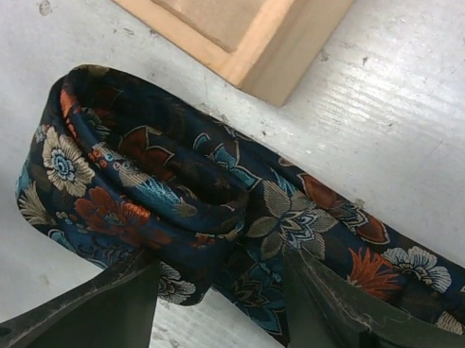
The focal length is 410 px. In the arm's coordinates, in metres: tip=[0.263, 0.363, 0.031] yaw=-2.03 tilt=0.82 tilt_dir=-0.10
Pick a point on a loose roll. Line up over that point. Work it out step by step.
Loose roll: at (124, 192)
Going straight down, the gripper lands at: (219, 256)
Offset right in the picture ≈ -0.019 m
Offset up in the picture ≈ 0.025 m
Picture right, in the arm's axes = (cos(yaw), sin(yaw)) = (cos(-2.03), sin(-2.03)) = (-0.443, -0.896)
Picture up, in the arm's axes = (-sin(yaw), cos(yaw)) = (0.896, -0.443)
Move = offset right * picture right + offset up * picture up = -0.019 * (-0.443, -0.896) + 0.025 * (0.896, -0.443) = (0.031, 0.006) m
Goal = tip + move = (0.263, 0.363) + (0.031, 0.006) = (0.294, 0.369) m
Distance to move = sqrt(0.031^2 + 0.006^2) = 0.032 m
Lined up before the move (within 0.02 m)? 0.032 >= 0.02, so no
